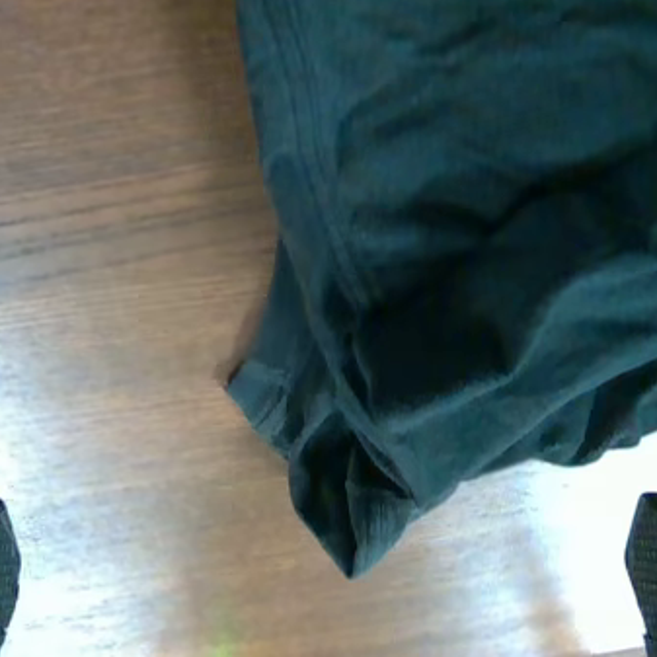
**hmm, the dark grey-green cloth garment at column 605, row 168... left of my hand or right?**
Right!

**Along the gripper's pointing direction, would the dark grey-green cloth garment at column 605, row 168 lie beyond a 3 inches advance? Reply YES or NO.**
YES

